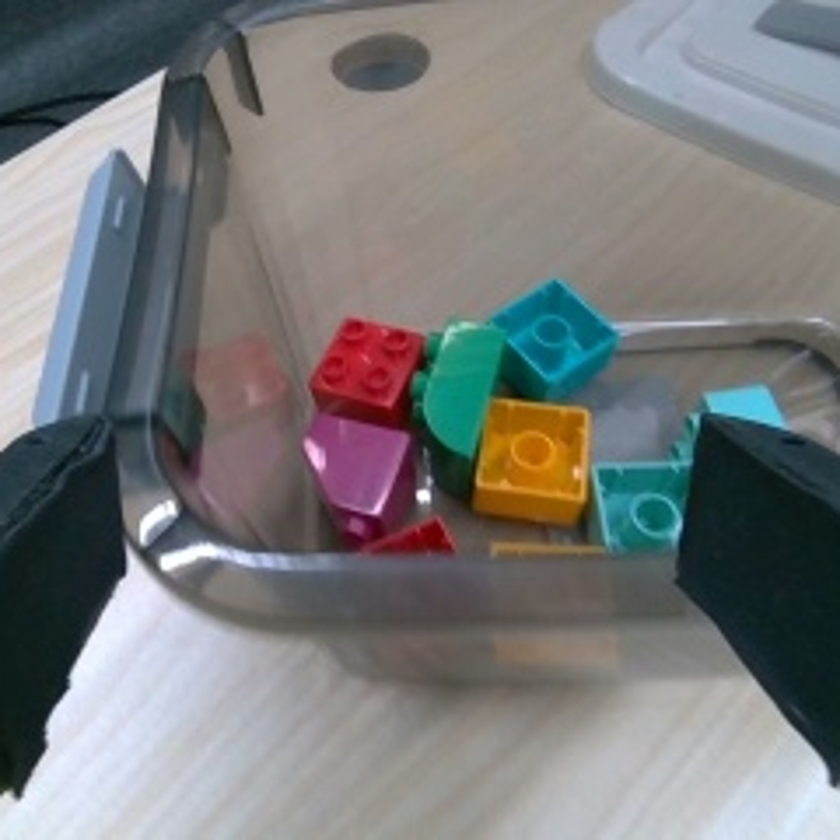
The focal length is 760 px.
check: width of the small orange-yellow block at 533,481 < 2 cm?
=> No
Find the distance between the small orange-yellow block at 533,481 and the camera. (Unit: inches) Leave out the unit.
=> 9.0
